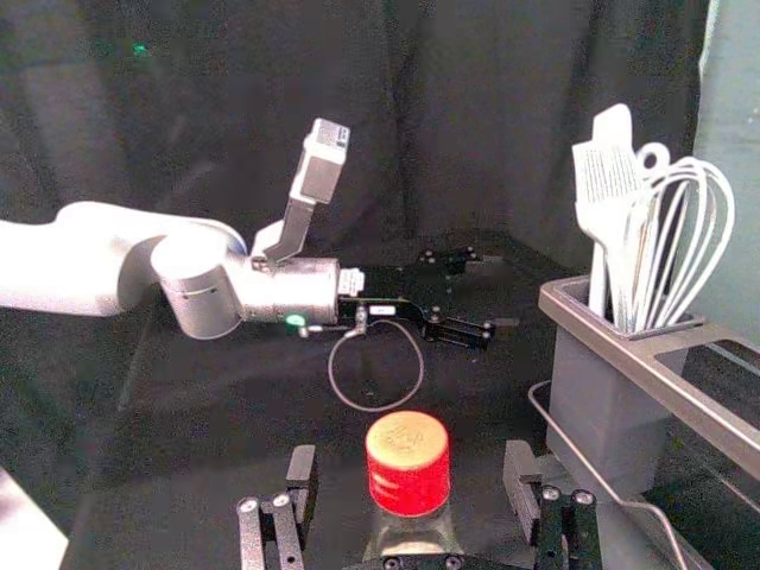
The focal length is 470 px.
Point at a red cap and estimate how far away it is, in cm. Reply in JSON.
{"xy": [407, 442], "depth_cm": 16.2}
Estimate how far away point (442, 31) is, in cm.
72.7
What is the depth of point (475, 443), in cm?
38.9
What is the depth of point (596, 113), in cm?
78.8
